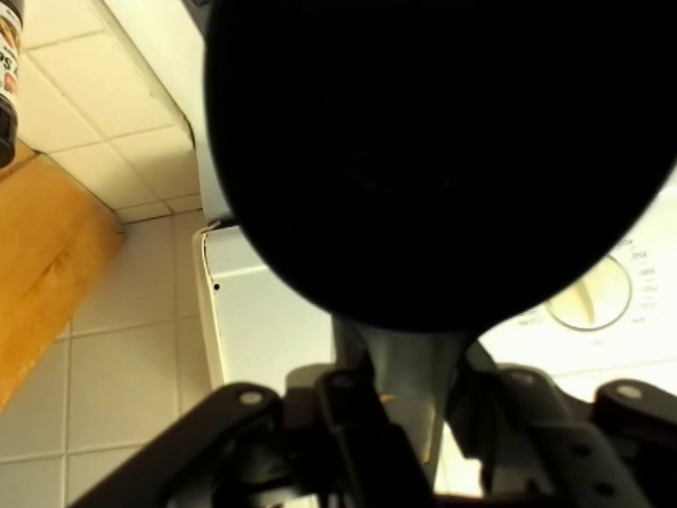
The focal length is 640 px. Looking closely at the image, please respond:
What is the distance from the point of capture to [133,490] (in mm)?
92

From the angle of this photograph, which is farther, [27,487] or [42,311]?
[27,487]

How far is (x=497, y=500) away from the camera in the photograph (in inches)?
3.83

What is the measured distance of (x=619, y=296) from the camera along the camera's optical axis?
431mm

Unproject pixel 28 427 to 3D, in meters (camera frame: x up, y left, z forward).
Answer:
(-0.167, 0.297, 0.588)

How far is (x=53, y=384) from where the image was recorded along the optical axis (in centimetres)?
59.8

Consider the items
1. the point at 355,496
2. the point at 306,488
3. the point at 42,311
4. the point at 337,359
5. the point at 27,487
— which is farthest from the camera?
the point at 27,487

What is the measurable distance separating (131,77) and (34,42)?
0.069 metres

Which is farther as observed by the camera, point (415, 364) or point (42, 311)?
point (42, 311)

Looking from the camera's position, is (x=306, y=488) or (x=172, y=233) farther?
(x=172, y=233)

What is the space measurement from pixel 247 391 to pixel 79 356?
0.545 metres

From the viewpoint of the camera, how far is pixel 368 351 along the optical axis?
5.50 inches

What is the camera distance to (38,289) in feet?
1.537

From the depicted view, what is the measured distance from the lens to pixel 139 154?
0.546 m

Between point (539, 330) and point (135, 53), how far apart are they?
335 millimetres

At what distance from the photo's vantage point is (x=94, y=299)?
0.623 meters

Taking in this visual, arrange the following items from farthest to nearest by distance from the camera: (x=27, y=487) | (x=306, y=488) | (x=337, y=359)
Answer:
(x=27, y=487) > (x=337, y=359) > (x=306, y=488)

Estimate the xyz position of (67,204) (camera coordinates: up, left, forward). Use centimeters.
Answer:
(4.3, 23.3, 53.6)

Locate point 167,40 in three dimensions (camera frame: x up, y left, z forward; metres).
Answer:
(0.148, 0.119, 0.441)

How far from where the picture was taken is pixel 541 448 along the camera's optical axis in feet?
0.327

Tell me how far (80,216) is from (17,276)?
0.119 metres

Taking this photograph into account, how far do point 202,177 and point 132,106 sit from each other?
81 mm

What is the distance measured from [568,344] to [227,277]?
239 millimetres
